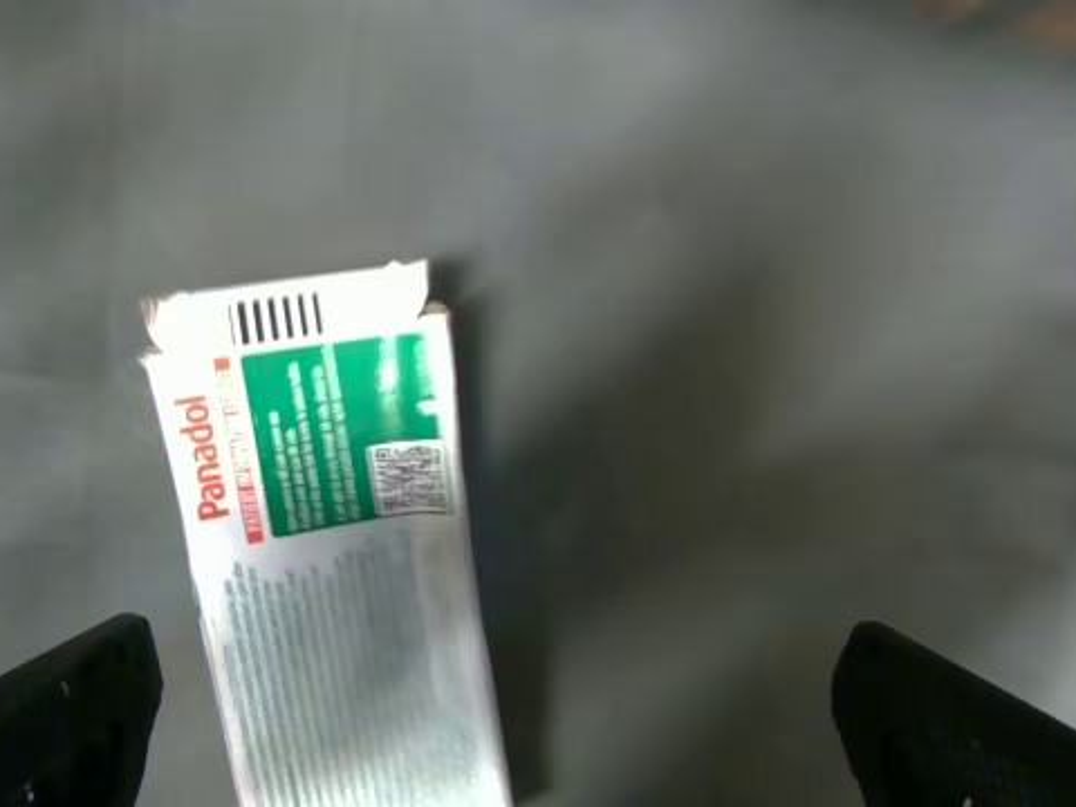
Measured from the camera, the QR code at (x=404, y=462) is 13.5 cm away.
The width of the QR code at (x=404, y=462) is 1.3 cm.
